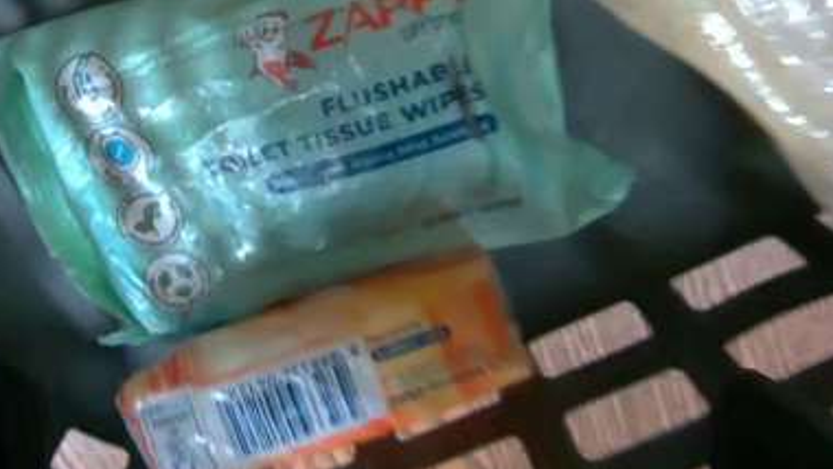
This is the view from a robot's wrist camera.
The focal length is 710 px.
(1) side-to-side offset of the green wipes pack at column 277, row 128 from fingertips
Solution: Roughly 18 mm to the left.
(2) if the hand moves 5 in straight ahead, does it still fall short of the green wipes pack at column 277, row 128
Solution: No.
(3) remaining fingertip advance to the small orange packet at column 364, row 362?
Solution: Roughly 28 mm ahead of the tips.
